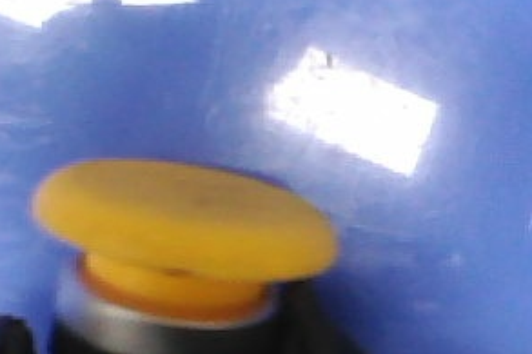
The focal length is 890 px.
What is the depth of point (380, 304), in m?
0.13
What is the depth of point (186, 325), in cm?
10.9
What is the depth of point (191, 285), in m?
0.11
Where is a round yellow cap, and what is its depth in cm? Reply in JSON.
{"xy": [189, 242], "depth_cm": 11.3}
